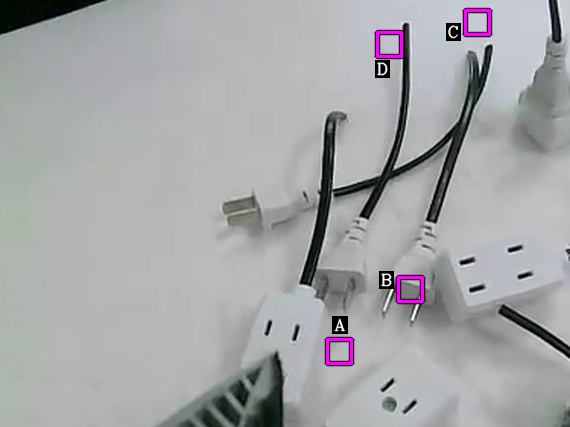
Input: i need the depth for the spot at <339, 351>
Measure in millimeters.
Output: In this image, the depth of the spot at <339, 351> is roughly 285 mm.
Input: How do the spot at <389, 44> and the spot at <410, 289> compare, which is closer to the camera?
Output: Between the spot at <389, 44> and the spot at <410, 289>, the lens is nearest to the spot at <410, 289>.
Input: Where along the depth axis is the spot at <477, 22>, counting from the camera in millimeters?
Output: From where the picture was taken, the spot at <477, 22> is about 388 mm away.
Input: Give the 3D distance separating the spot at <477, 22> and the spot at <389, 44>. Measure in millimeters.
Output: Measured in 3D, the distance from the spot at <477, 22> to the spot at <389, 44> is 51 mm.
